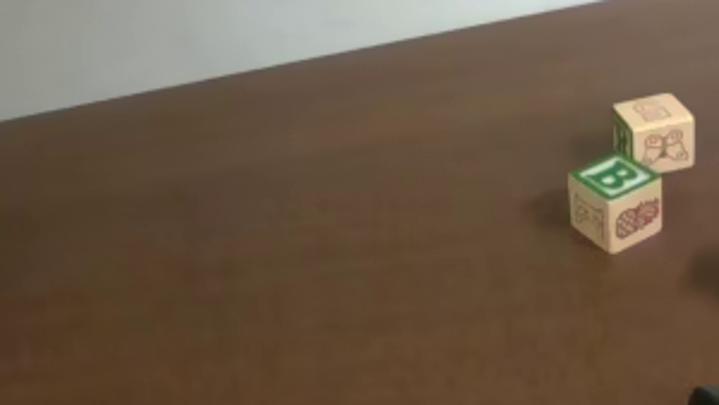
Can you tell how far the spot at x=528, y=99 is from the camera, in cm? Around 50.6 centimeters
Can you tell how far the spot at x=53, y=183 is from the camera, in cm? Around 54.2 centimeters
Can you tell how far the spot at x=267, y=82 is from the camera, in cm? Around 61.2 centimeters
